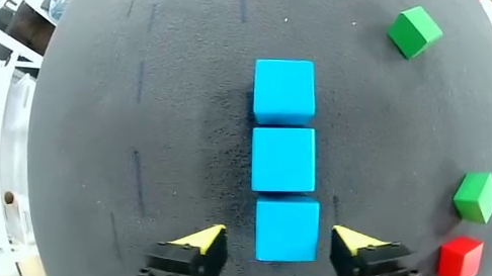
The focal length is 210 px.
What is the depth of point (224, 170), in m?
0.13
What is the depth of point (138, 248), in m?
0.12
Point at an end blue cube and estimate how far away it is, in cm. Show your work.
Location: (288, 227)
Edge pixels: (255, 229), (318, 229)
Size in pixels = 318 - 255 = 63 px
Actual size: about 3.0 cm
Depth = focal length * actual size / size in pixels = 210 * 3.0 / 63 = 10.0 cm
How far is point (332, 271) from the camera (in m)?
0.12
